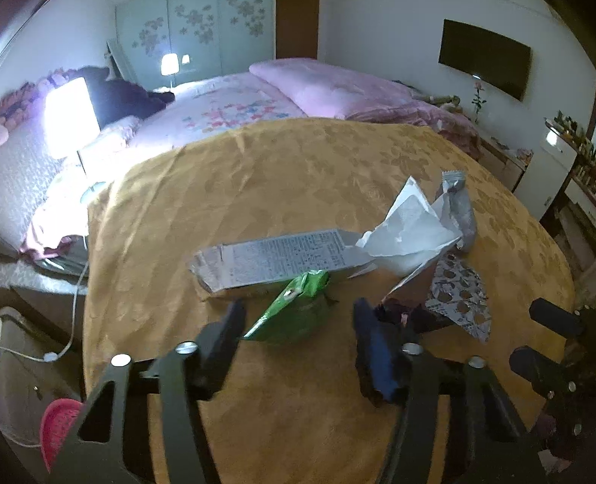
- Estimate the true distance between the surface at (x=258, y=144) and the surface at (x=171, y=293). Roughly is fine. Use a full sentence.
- Measured in 3D, the distance from the surface at (x=258, y=144) to the surface at (x=171, y=293) is 23 cm.
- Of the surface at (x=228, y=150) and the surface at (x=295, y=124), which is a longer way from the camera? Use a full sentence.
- Of the surface at (x=228, y=150) and the surface at (x=295, y=124), the more distant from the viewpoint is the surface at (x=295, y=124).
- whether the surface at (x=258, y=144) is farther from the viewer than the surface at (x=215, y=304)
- yes
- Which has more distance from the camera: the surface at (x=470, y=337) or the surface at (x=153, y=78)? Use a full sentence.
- Measured from the camera, the farther of the surface at (x=153, y=78) and the surface at (x=470, y=337) is the surface at (x=153, y=78).
